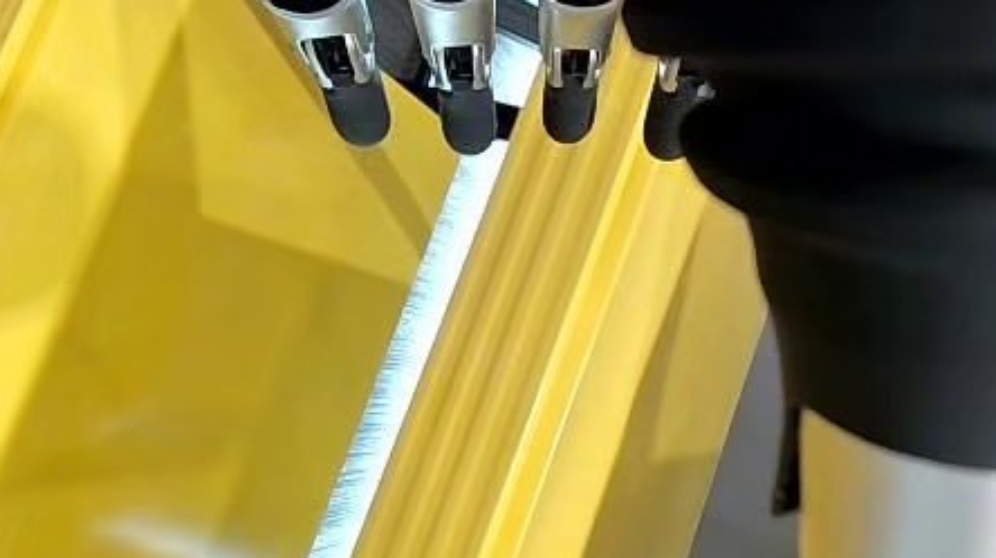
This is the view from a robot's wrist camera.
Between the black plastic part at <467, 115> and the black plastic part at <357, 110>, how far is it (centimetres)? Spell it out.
three centimetres

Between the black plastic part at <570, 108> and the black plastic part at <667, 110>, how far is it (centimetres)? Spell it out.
two centimetres

